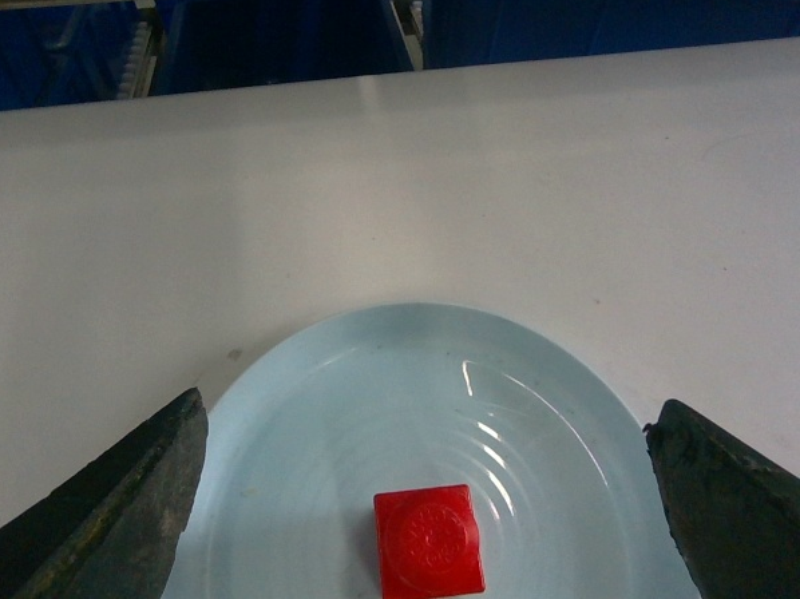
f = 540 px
Need to know: does aligning with the pale blue plate at <347, 494> require a leftward move of the jaws? Write 1 for yes and 0 for no.
1

Say how far the tool tip is from the small red block at <431, 542>. A rough figure will do.
around 7 centimetres

Distance the end effector must still advance to draw level with the pale blue plate at <347, 494>? A rough figure will do.
around 6 centimetres

